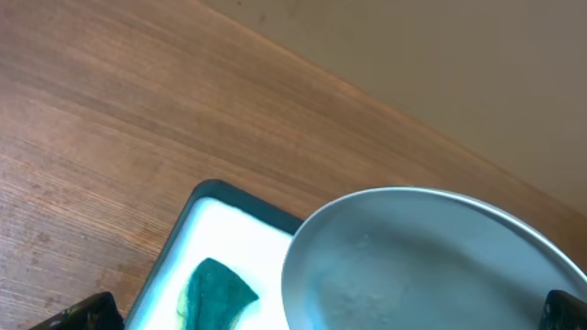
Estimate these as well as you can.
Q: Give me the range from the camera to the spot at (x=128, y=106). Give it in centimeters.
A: about 48.8 cm
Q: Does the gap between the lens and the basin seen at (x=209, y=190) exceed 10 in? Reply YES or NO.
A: YES
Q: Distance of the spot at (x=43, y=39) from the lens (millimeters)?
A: about 489 mm
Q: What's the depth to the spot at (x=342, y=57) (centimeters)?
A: about 63.2 cm
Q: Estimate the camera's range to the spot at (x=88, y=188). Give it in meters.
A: about 0.423 m
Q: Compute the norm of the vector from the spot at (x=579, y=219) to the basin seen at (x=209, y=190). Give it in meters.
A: about 0.697 m
